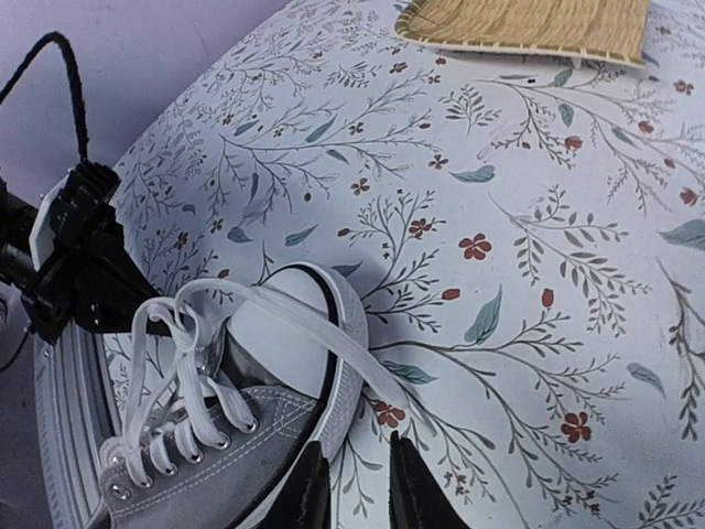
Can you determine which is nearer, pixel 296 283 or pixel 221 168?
pixel 296 283

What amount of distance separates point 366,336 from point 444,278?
0.170ft

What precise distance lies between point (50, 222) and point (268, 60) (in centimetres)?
36.9

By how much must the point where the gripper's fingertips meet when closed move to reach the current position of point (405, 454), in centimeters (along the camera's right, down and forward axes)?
(1.1, -0.7, -1.3)

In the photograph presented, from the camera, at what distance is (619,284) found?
0.486ft

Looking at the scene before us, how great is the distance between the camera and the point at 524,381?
0.493 ft

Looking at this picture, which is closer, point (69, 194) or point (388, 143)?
point (69, 194)

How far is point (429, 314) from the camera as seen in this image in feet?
0.612

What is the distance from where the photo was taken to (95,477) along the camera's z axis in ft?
0.765

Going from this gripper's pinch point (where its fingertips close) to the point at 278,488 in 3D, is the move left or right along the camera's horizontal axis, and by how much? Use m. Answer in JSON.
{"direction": "left", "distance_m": 0.036}

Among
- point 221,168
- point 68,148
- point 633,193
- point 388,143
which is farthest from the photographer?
point 68,148

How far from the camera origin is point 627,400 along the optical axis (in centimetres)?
12.4

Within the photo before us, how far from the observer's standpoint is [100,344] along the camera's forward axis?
31.2cm

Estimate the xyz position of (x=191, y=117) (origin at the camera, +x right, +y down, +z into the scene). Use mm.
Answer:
(-224, -199, 457)

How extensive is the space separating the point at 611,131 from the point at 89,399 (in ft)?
1.557

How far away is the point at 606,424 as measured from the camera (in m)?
0.124

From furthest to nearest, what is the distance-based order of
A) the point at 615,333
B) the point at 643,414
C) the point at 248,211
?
1. the point at 248,211
2. the point at 615,333
3. the point at 643,414

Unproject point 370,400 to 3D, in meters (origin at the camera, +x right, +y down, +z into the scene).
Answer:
(0.008, 0.068, 0.178)

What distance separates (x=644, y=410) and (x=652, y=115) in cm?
17.9

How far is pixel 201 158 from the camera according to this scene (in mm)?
377

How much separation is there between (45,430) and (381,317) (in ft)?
1.340

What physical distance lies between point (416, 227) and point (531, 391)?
0.364 ft

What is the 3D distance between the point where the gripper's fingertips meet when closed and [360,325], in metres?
0.083

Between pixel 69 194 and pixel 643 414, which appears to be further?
pixel 69 194

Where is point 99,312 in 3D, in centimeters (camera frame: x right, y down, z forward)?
(-18.1, 3.5, 22.3)

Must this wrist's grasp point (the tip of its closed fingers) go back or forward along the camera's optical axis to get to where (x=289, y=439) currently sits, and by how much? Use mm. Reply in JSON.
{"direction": "forward", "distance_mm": 58}

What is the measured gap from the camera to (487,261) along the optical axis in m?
0.185
